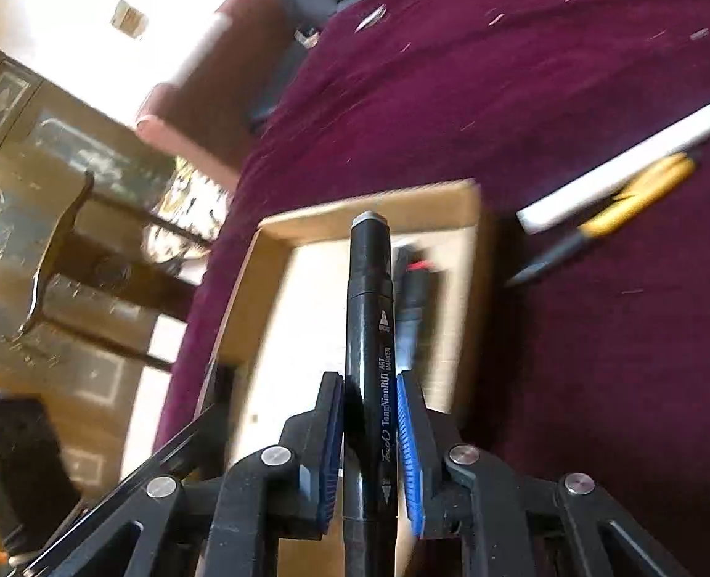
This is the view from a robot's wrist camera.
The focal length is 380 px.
Which of the surface at (380, 299) or the surface at (477, 386) is the shorter distance from the camera?
Answer:
The closer one is the surface at (380, 299).
Check: the surface at (628, 439) nearer than 30 centimeters to camera?
Answer:
yes
depth from camera for the surface at (646, 410)
(Unit: cm)
Answer:
It's 11.7 centimeters away.
How much distance lies between the surface at (628, 439) and the surface at (646, 410), point to point, in cm?
Answer:
I'd say 1.4 centimeters.
how far is it the surface at (477, 386) to the surface at (487, 415)
(Unit: cm)
Answer:
~1.6 centimeters
camera to the surface at (217, 190) distance pls
(Unit: cm)
Answer:
The surface at (217, 190) sits about 169.1 centimeters away.
Which one's nearer, the surface at (189, 257) or the surface at (487, 415)?
Answer:
The surface at (487, 415) is closer.
